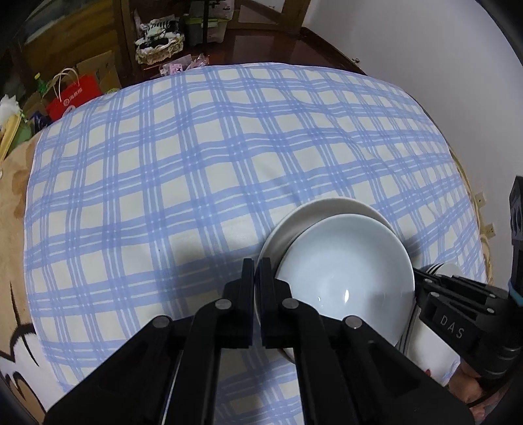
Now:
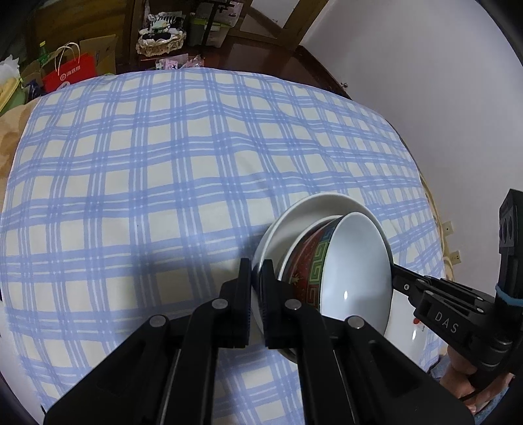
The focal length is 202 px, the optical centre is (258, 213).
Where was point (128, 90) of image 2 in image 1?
[129, 106]
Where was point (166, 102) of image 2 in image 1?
[170, 111]
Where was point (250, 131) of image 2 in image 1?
[266, 128]
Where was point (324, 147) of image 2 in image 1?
[348, 133]
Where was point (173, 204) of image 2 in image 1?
[193, 223]
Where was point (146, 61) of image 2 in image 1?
[149, 69]
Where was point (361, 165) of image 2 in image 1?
[390, 147]
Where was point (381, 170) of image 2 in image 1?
[411, 149]
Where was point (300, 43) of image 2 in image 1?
[302, 25]
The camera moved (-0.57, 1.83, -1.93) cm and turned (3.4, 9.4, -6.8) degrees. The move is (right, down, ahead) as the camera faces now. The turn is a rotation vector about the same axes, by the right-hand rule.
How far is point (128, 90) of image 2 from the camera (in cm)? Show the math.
In image 1: (129, 106)
Lens distortion: too large to triangulate
Depth by eye ≈ 20.6 cm
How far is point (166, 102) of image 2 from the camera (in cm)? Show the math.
In image 1: (170, 111)
Lens distortion: too large to triangulate
Depth by eye ≈ 21.8 cm
